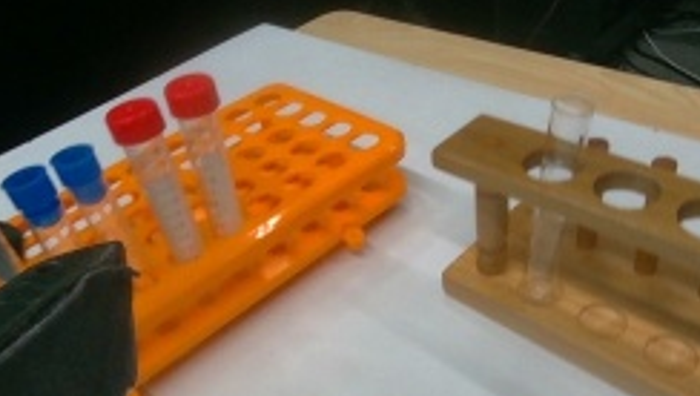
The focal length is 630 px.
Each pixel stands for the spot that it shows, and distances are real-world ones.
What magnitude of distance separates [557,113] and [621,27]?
66.70 inches

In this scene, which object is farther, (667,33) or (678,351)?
(667,33)

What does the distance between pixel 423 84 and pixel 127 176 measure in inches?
9.30

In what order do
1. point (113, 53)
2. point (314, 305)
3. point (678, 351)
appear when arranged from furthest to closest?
1. point (113, 53)
2. point (314, 305)
3. point (678, 351)

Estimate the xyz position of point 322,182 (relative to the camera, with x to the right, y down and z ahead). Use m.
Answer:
(-0.013, -0.008, 0.316)

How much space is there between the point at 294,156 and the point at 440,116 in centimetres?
14.3

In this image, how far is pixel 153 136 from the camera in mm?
244

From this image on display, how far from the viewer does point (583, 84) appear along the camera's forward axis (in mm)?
485

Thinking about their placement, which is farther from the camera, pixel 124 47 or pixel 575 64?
pixel 124 47

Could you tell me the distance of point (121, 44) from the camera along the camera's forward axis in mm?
1162

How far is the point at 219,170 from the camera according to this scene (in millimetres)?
275

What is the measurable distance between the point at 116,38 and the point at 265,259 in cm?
96.5

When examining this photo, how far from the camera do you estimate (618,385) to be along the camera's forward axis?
9.69 inches

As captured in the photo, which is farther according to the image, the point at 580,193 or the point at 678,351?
the point at 678,351

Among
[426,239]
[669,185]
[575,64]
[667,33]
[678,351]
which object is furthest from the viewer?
[667,33]

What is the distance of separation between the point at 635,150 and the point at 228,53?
0.377 metres

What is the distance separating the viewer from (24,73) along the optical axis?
1.000 metres

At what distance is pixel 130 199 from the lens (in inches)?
13.43

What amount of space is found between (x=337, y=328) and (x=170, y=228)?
9.1 cm

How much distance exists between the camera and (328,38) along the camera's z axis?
63.5 centimetres

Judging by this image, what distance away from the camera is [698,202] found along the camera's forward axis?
0.205m

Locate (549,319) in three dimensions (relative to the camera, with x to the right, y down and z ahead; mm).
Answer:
(86, 53, 264)

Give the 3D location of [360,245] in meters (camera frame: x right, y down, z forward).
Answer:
(0.006, 0.025, 0.329)
